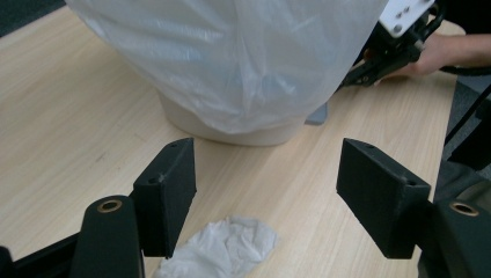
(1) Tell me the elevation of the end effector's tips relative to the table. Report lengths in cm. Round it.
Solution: 16 cm
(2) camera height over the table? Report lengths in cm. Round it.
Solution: 26 cm
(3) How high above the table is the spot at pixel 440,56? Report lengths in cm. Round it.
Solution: 7 cm
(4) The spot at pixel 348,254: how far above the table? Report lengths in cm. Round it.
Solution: 0 cm
